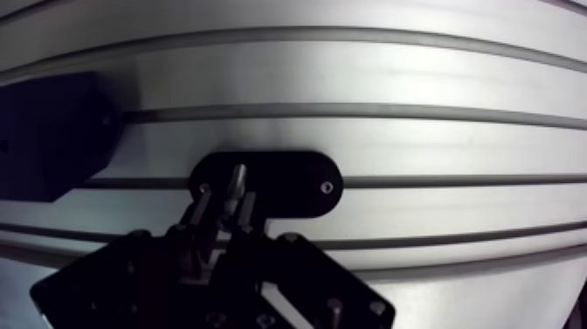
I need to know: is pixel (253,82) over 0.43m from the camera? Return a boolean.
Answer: false
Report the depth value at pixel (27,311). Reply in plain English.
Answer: That's 0.280m.
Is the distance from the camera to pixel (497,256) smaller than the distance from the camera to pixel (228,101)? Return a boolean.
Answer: false
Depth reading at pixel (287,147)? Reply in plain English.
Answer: Estimated at 0.223m.
